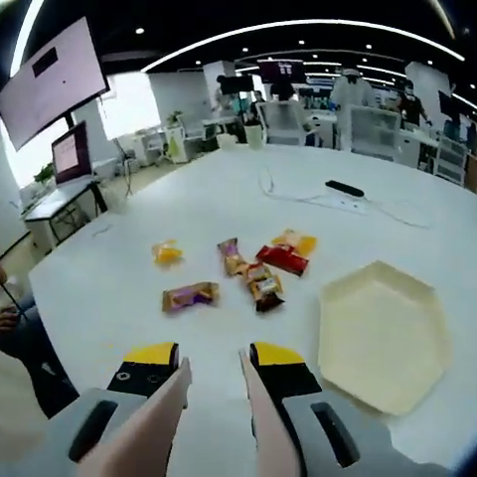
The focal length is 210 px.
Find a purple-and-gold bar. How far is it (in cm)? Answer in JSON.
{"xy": [191, 295], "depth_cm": 28.3}
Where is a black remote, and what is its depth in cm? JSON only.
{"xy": [342, 189], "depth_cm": 46.5}
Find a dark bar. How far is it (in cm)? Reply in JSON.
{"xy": [265, 286], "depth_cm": 26.3}
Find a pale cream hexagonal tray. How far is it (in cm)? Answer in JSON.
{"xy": [385, 333], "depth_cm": 18.0}
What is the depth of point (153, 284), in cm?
33.7
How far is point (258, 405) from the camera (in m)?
0.056
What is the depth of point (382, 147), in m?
1.096
